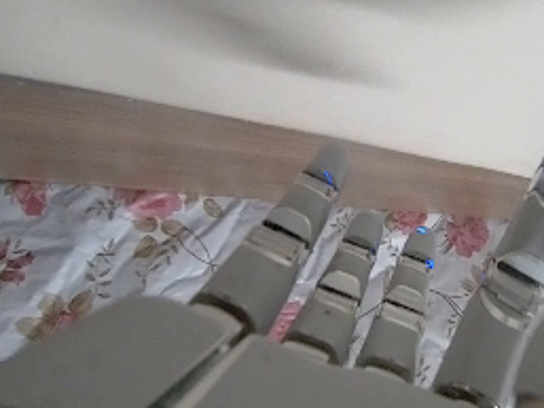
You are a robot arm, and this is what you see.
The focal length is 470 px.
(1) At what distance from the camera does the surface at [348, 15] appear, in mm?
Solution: 186 mm
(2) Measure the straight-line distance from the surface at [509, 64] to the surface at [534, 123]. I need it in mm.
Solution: 70 mm
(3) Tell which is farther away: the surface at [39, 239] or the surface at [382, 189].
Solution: The surface at [39, 239]
